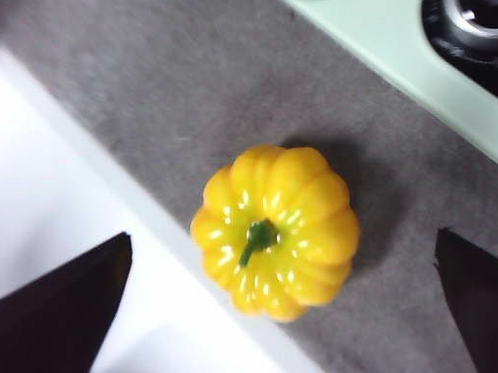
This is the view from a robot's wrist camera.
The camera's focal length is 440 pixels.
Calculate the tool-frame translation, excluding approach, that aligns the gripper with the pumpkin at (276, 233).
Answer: Left: 0.004 meters and down: 0.040 meters
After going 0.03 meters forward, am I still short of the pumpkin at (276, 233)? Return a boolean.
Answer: True
